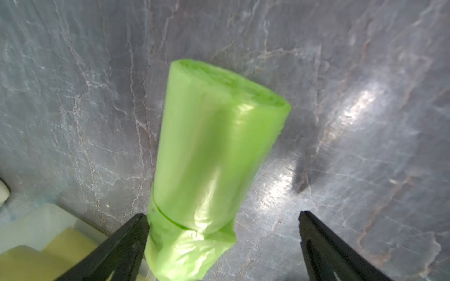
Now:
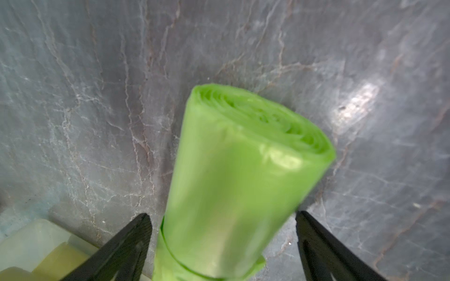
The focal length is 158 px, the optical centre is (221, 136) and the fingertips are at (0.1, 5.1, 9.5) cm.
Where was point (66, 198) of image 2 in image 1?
[73, 182]
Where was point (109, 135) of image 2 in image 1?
[115, 120]
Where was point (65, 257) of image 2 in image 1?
[71, 240]
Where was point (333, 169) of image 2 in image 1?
[315, 147]
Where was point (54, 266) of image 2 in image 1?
[61, 248]
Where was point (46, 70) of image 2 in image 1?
[60, 59]
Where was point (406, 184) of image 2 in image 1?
[382, 160]
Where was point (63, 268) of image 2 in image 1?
[70, 251]
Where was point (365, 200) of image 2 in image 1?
[347, 177]
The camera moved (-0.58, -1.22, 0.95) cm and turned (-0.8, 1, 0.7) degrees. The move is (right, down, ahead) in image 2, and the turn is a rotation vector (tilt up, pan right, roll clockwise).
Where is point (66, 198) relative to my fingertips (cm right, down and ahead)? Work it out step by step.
Match in image 1: (73, 182)
Lens distortion: small, but non-square pixels can throw off triangulation
Depth ≈ 16.5 cm
Right of the camera ≈ -16.3 cm
Down from the camera ≈ 6.1 cm
Offset = (right, down, depth) - fingertips = (-16.3, 6.1, 16.5) - (0.1, 5.1, 9.5) = (-16.4, 1.0, 7.0) cm
Would closing now pinch that exact spot? no
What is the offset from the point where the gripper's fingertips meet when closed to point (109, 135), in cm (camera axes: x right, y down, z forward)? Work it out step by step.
Match in image 1: (115, 120)
Lens distortion: small
Without the rotation = (115, 120) rotated by (0.8, -1, -0.7) degrees = (111, 119)
Parallax in y = 119 - 135 = -16 px
Pixels from centre = 119 - 136 = -17 px
Depth = (focal length · move down - pixels from centre · move ahead) / parallax = (158 · (-1.22) - (-17) · 0.95) / (-16) = (-192.76 - (-16.15)) / (-16) = -176.61 / (-16) = 11.0 cm
Right of the camera = (x - centre x) · depth / focal length = (109 - 221) · 11.0 / 158 = -7.8 cm
Down from the camera = (y - centre y) · depth / focal length = (135 - 136) · 11.0 / 158 = -0.1 cm
Offset = (right, down, depth) - fingertips = (-7.8, -0.1, 11.0) - (0.1, 5.1, 9.5) = (-7.9, -5.2, 1.5) cm
Would closing now pinch that exact spot? no
